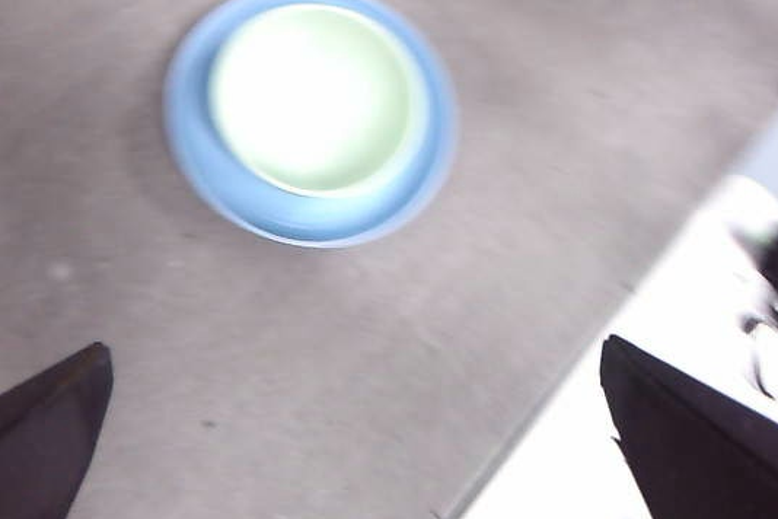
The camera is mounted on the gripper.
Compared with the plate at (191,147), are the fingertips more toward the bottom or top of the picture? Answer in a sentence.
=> The fingertips are nearer the bottom of the picture than the plate at (191,147).
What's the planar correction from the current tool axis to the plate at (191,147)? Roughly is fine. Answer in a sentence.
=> To line the gripper up with the plate at (191,147) in its own frame, it should move 12 centimetres left and 5 centimetres down.
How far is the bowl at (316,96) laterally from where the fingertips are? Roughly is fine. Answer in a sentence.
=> In the left-right direction, the bowl is displaced from the claw by 3 centimetres left.
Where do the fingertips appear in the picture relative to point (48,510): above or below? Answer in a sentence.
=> In the picture, the fingertips are above point (48,510).
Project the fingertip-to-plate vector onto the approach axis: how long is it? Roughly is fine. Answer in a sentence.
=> Projected onto the approach axis, the distance from the fingertips to the plate comes to 33 centimetres.
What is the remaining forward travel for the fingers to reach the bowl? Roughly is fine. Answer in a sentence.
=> The along-axis distance from the fingertips to the bowl works out to 39 centimetres.
